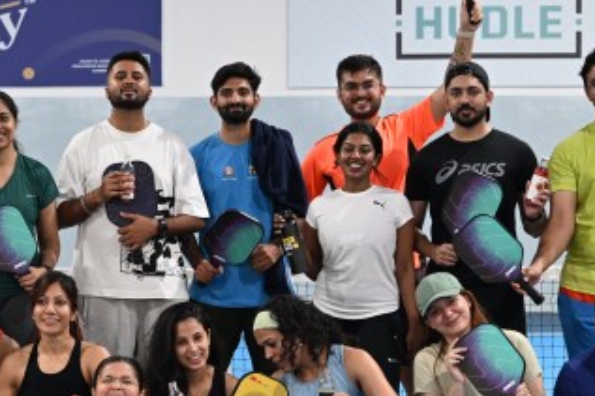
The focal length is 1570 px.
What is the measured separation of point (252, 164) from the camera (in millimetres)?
7290

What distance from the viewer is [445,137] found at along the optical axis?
7.36 metres

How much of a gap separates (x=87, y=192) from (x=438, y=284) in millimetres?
1715

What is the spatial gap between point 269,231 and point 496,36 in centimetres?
858

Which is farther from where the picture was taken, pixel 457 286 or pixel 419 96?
pixel 419 96

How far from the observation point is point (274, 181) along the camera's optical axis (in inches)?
285

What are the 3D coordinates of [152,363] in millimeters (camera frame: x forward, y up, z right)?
(6577, -696, -608)

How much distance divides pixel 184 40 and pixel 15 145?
8092 mm

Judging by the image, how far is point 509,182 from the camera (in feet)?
23.8

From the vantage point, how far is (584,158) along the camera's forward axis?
7.39 meters

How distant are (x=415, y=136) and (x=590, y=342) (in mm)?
1332

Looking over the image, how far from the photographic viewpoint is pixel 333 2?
15.4m

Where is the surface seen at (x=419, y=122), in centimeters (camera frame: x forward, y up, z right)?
(790, 37, 61)

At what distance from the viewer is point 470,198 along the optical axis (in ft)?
23.1

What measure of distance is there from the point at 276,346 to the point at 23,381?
42.6 inches

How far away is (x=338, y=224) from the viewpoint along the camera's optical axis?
7.13 meters

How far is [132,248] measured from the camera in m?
7.09

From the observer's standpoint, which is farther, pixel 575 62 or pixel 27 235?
pixel 575 62

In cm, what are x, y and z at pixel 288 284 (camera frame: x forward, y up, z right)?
(731, -40, -4)

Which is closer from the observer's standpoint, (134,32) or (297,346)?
(297,346)

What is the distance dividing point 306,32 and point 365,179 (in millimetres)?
8364
